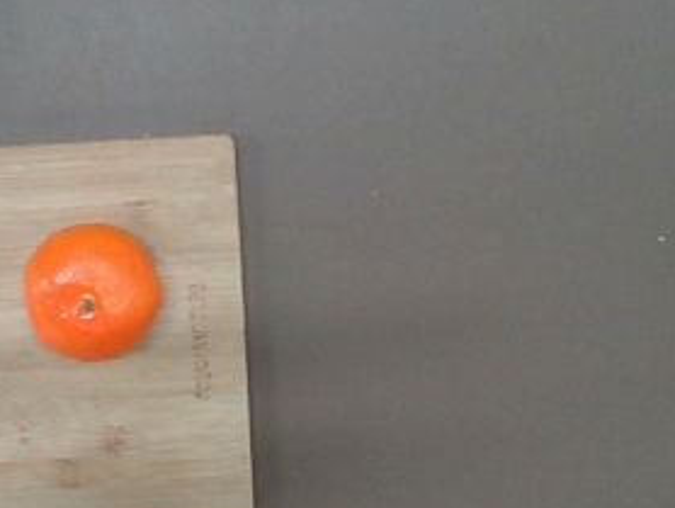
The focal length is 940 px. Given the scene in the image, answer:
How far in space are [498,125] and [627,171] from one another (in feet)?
0.270

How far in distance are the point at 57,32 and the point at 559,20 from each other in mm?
286

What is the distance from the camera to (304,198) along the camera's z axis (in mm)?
559

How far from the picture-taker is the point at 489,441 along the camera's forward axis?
1.958ft

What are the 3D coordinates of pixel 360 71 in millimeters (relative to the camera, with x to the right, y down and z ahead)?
(11, -104, 556)

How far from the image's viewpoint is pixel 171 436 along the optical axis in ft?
1.801

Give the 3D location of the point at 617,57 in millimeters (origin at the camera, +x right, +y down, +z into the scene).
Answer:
(157, -112, 581)

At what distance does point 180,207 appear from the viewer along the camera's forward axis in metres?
0.534

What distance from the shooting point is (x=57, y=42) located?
1.717 ft

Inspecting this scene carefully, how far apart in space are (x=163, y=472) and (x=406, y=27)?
0.967ft

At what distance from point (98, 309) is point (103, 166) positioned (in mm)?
90

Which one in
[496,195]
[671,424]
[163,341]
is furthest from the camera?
[671,424]

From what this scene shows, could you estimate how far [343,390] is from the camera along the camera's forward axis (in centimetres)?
57.7

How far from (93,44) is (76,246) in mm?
123

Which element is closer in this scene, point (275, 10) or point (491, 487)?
point (275, 10)

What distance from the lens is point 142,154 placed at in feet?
1.728

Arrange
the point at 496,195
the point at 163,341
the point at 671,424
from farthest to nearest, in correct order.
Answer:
the point at 671,424 > the point at 496,195 > the point at 163,341

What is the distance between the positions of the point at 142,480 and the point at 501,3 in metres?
0.346

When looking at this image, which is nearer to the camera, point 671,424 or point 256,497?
point 256,497

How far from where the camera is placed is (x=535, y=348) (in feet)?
1.951

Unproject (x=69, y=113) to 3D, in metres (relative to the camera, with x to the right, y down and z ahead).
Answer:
(-0.154, -0.081, 0.529)

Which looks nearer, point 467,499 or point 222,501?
point 222,501

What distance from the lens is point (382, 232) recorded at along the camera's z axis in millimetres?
569
